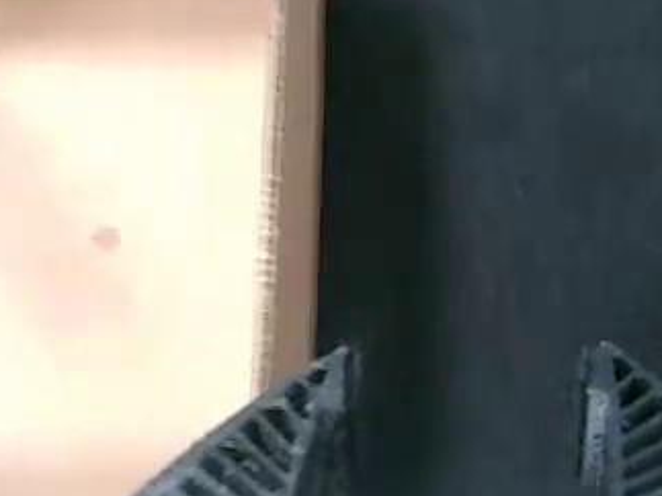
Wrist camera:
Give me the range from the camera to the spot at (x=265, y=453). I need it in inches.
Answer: 4.5
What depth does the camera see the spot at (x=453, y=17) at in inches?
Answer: 9.3
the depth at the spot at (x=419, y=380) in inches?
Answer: 8.2
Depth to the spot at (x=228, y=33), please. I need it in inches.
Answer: 9.6
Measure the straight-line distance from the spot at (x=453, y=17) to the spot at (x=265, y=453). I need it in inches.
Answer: 6.0
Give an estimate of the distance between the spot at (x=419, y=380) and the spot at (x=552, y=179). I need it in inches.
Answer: 2.2
